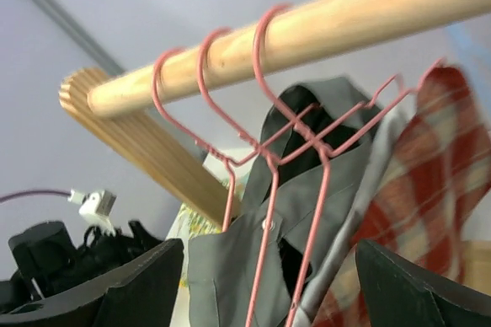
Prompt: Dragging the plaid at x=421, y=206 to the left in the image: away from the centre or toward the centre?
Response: Toward the centre.

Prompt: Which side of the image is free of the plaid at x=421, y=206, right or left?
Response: Left.

